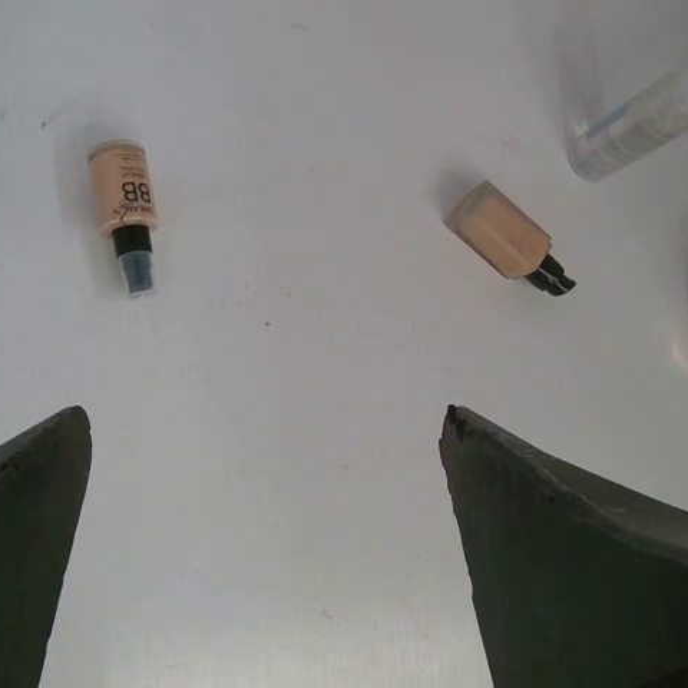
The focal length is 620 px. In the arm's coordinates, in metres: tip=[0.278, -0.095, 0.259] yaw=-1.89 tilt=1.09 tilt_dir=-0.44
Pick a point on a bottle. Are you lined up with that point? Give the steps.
Bottle: pixel (667, 111)
Going straight down, the gripper lands at: (181, 449)
Offset right in the picture: about 0.310 m
Offset up in the picture: about 0.221 m
Picture right, in the arm's axes = (cos(yaw), sin(yaw)) = (cos(-1.89), sin(-1.89)) = (-0.314, -0.949)
Picture up, in the arm's axes = (-sin(yaw), cos(yaw)) = (0.949, -0.314)
Move = offset right * picture right + offset up * picture up = 0.310 * (-0.314, -0.949) + 0.221 * (0.949, -0.314) = (0.112, -0.364) m
New position = tip + move = (0.278, -0.095) + (0.112, -0.364) = (0.390, -0.459) m
Distance to move = sqrt(0.112^2 + (-0.364)^2) = 0.381 m
Lined up (within 0.02 m)? 0.381 >= 0.02, so no
